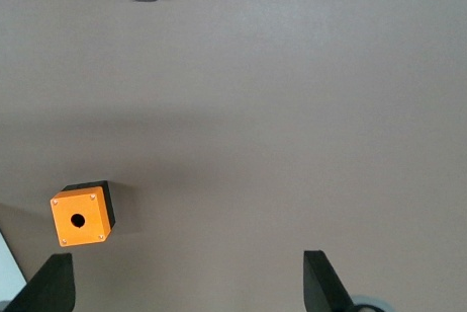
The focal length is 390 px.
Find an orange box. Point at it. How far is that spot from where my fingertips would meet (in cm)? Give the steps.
Where the fingertips would meet: pixel (188, 257), depth ≈ 16.4 cm
Orange box: pixel (83, 209), depth ≈ 58.8 cm
Ahead = object depth - fingertip depth = 58.8 - 16.4 = 42.4 cm
Right of the fingertips ≈ -18.7 cm
Down from the fingertips ≈ 8.2 cm
Total distance = √(ahead² + right² + down²) = √(42.4² + (-18.7)² + 8.2²) = 47.1 cm
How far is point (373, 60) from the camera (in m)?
0.612
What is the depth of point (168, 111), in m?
0.628
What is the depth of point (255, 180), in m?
0.644
